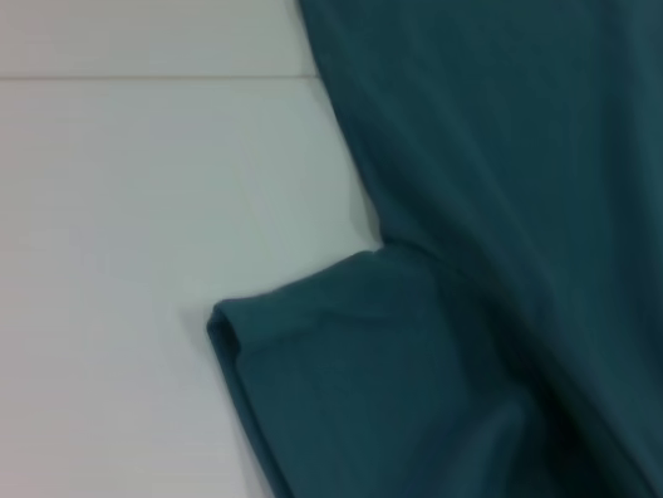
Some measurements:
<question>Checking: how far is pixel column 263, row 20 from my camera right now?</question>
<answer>The camera is separated from pixel column 263, row 20 by 36.6 cm.</answer>
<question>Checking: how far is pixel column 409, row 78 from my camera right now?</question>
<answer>The camera is separated from pixel column 409, row 78 by 35.6 cm.</answer>
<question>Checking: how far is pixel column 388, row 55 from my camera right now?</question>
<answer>The camera is separated from pixel column 388, row 55 by 36.6 cm.</answer>
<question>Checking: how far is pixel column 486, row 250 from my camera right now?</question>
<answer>The camera is separated from pixel column 486, row 250 by 27.9 cm.</answer>
